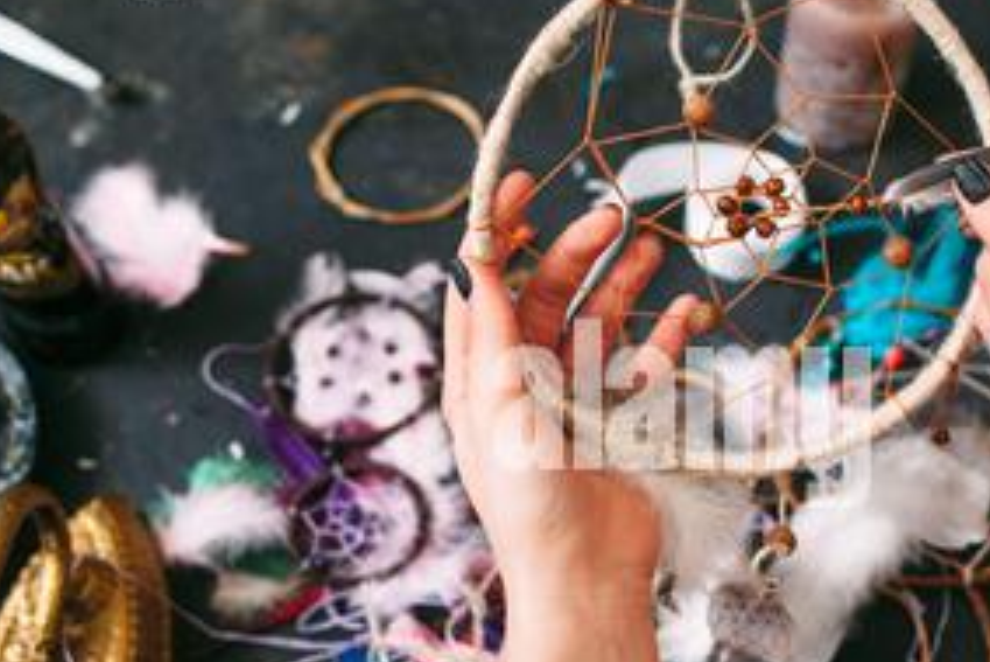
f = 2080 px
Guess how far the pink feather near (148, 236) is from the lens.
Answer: about 98.3cm
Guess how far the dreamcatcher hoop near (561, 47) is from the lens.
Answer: about 77.0cm
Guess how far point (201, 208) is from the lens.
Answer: about 99.4cm
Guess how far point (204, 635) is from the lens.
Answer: about 91.4cm
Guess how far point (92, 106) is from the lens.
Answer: about 101.5cm
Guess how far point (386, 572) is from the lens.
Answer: about 91.7cm
